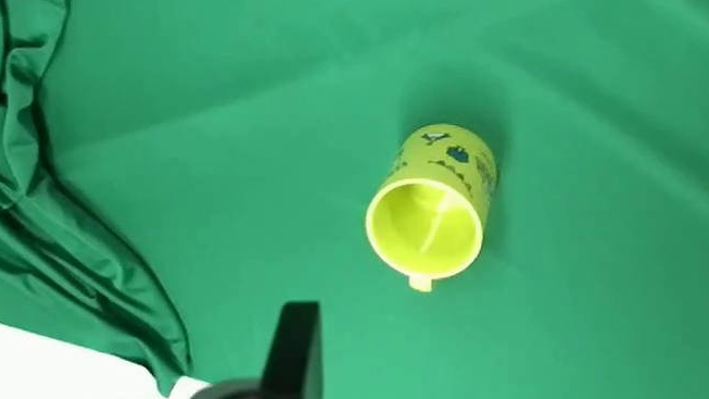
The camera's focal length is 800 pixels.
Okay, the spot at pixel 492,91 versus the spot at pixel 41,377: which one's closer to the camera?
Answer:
the spot at pixel 492,91
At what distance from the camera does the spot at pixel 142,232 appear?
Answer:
approximately 78.3 cm
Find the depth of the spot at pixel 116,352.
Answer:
approximately 85.4 cm
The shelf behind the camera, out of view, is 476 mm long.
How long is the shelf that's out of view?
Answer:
476 mm.
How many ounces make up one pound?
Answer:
There are 16 ounces in one pound.
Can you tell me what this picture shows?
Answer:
A yellow-green mug with small dark printed designs lies on its side on a green cloth, with a blurry dark part of the gripper at the bottom edge and a bright white area in the lower left corner.
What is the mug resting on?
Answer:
A green cloth.
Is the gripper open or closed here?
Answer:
It's hard to tell, because only a blurry dark part of it shows at the bottom edge.
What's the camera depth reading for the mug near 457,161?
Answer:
approximately 58.5 cm
